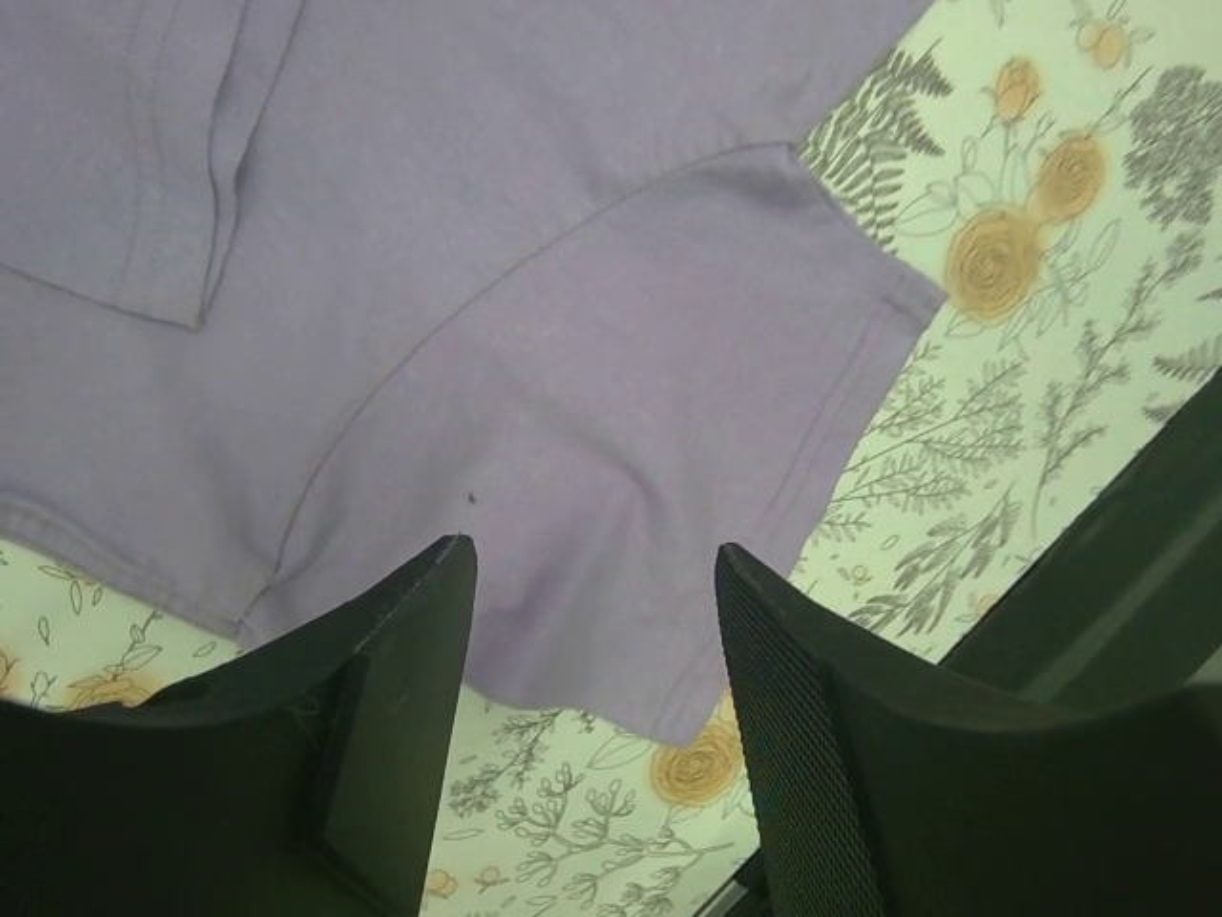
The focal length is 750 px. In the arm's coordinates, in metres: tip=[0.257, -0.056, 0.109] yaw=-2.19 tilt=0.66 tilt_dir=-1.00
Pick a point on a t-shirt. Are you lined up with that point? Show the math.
T-shirt: at (527, 291)
Spot straight below the gripper: (509, 445)
Gap right in the image ~ 0.007 m
Gap up in the image ~ 0.048 m
Image right, in the arm's axes = (cos(yaw), sin(yaw)) = (cos(-2.19), sin(-2.19)) = (-0.580, -0.814)
Image up, in the arm's axes = (-sin(yaw), cos(yaw)) = (0.814, -0.580)
Move = gap right * image right + gap up * image up = 0.007 * (-0.580, -0.814) + 0.048 * (0.814, -0.580) = (0.035, -0.034) m
Goal = tip + move = (0.257, -0.056) + (0.035, -0.034) = (0.292, -0.090) m
Length of the move = sqrt(0.035**2 + (-0.034)**2) = 0.049 m
Lined up (within 0.02 m)? 0.049 >= 0.02, so no
